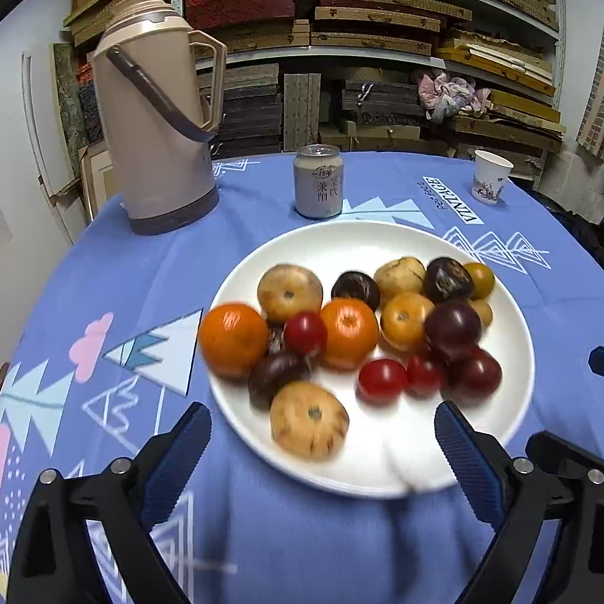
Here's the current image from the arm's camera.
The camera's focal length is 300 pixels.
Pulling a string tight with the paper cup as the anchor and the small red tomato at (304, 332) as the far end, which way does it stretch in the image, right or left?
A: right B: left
B
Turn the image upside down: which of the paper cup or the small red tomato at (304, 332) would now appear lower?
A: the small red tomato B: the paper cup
B
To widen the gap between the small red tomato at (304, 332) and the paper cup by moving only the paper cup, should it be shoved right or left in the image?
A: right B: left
A
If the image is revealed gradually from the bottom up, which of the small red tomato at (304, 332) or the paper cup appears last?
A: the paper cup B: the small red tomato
A
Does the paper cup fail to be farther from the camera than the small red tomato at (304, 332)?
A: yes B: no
B
